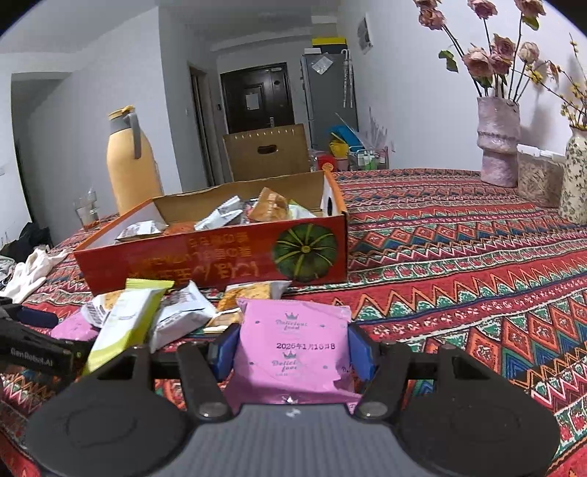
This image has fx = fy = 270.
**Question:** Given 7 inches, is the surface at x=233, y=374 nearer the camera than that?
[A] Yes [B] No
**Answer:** [A] Yes

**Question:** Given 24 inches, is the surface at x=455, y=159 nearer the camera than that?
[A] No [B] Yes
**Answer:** [A] No

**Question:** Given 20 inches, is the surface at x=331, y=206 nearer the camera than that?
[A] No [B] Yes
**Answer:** [B] Yes

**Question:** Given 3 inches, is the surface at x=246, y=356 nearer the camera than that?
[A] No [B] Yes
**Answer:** [A] No

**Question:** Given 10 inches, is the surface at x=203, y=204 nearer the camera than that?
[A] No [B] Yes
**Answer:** [A] No

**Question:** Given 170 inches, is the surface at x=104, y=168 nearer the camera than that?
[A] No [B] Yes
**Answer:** [B] Yes

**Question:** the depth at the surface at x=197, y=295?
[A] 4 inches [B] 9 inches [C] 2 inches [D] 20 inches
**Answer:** [B] 9 inches

